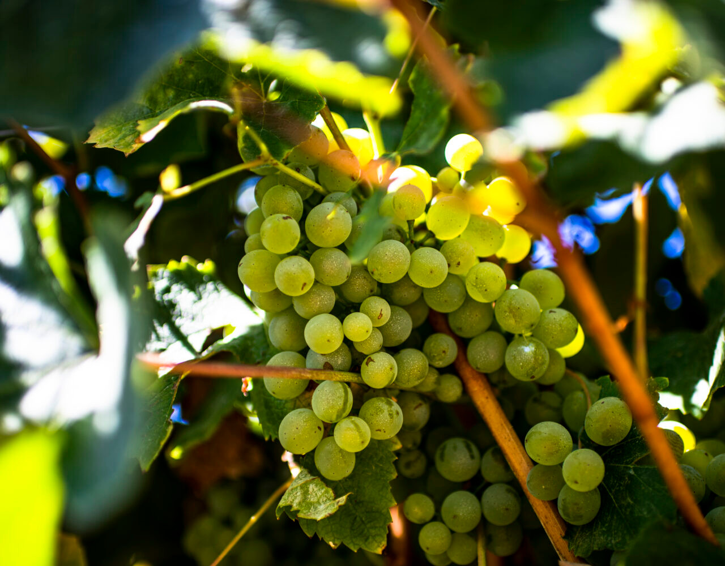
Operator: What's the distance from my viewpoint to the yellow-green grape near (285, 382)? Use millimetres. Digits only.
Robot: 232
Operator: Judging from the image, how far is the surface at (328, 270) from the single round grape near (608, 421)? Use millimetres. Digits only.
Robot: 89
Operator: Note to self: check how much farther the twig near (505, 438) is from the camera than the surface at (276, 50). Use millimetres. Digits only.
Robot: 51
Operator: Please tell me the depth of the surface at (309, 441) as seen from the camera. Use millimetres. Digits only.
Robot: 228
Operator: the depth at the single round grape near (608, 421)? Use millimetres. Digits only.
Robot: 215
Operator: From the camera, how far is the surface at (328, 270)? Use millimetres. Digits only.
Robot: 229
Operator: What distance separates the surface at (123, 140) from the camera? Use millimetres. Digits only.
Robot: 244
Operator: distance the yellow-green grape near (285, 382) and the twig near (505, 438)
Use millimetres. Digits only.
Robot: 68
